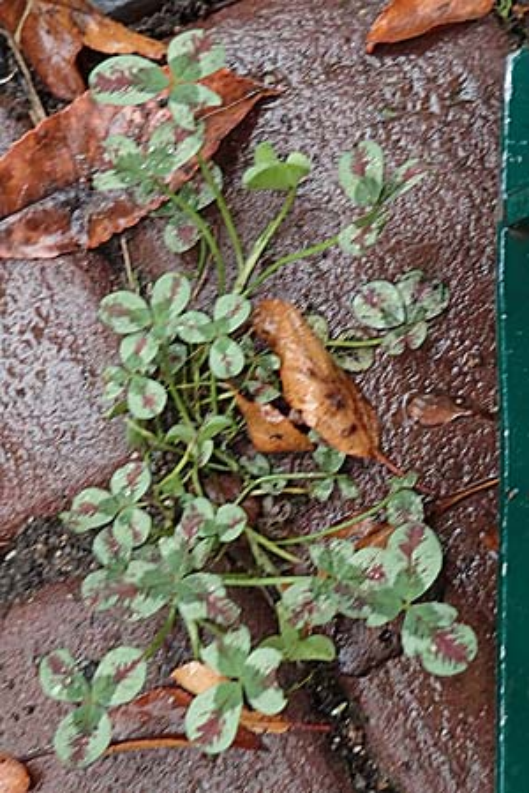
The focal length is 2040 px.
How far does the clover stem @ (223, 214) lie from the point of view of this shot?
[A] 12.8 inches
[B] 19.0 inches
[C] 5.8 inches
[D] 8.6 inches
[B]
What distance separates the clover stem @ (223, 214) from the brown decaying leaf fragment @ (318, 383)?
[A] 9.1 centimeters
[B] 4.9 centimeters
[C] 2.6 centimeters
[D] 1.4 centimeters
[B]
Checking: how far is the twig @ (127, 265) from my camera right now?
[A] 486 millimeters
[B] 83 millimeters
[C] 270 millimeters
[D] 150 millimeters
[A]
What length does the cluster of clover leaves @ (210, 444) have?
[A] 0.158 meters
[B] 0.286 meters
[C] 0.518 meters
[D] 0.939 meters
[A]
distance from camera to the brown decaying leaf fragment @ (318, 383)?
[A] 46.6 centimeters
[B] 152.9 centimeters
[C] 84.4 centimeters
[A]
